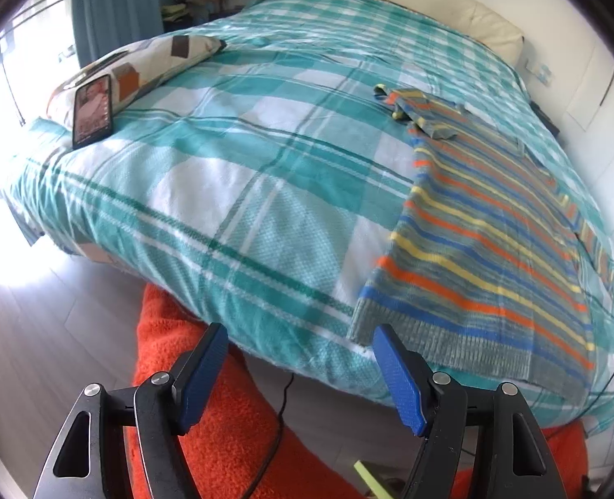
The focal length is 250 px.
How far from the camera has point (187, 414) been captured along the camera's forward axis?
57mm

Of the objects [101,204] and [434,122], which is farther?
[434,122]

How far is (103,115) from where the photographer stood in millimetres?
253

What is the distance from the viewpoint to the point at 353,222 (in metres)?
0.199

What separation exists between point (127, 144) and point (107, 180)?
66 millimetres

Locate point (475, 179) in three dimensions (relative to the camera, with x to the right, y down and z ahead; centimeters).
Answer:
(22.4, -9.5, 27.4)

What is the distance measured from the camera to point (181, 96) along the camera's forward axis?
315 millimetres

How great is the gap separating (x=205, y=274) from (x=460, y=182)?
295 millimetres

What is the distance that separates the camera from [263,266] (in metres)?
0.173

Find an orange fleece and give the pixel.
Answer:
(228, 441)

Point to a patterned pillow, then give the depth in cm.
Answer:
(146,66), 30.5 cm

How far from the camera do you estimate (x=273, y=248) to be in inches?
6.99

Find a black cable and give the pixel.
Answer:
(272,449)

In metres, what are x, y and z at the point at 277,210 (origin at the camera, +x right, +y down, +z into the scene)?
(-0.023, -0.030, 0.191)

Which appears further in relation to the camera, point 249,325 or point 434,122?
point 434,122

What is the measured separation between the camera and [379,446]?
468 mm

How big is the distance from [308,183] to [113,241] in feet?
0.611

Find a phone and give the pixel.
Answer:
(92, 109)

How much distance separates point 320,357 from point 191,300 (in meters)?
0.108

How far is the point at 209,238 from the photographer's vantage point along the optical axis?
6.87 inches

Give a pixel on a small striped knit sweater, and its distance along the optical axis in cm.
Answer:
(488, 243), 21.4 cm
